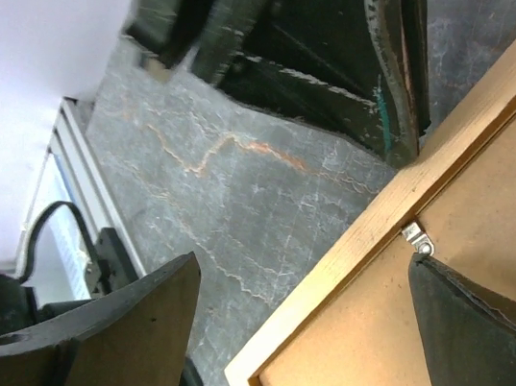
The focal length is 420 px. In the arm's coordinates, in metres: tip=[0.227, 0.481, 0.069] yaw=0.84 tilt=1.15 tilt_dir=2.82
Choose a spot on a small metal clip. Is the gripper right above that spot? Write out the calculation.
Small metal clip: pixel (415, 234)
Where the gripper would land: (364, 262)
Offset right in the image ≈ 0.021 m
Offset up in the image ≈ 0.011 m
Image right, in the arm's axes = (cos(yaw), sin(yaw)) = (cos(0.84), sin(0.84)) = (0.667, 0.745)
Image up, in the arm's axes = (-sin(yaw), cos(yaw)) = (-0.745, 0.667)
Move = offset right * image right + offset up * image up = 0.021 * (0.667, 0.745) + 0.011 * (-0.745, 0.667) = (0.006, 0.023) m
Goal = tip + move = (0.227, 0.481) + (0.006, 0.023) = (0.233, 0.504) m
Distance to move = sqrt(0.006^2 + 0.023^2) = 0.024 m
Lined up (within 0.02 m)? 0.024 >= 0.02, so no
